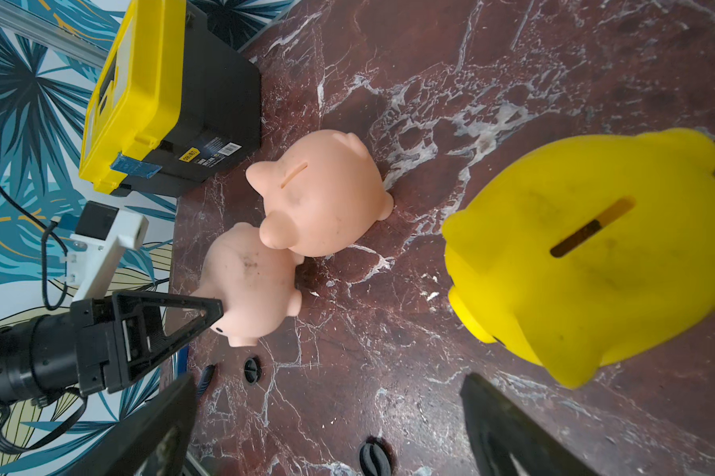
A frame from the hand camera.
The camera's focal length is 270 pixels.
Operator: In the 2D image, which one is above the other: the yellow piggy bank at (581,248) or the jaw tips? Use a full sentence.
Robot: The yellow piggy bank at (581,248) appears above the jaw tips in the 2D image.
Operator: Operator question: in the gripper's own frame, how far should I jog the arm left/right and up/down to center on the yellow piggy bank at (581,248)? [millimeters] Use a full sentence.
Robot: To line the gripper up with the yellow piggy bank at (581,248) in its own frame, it should move 101 millimeters to the right and 35 millimeters up.
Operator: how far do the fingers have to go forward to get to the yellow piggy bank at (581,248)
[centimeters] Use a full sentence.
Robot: The fingertips would come level with the yellow piggy bank at (581,248) after a forward move of 3.2 centimeters.
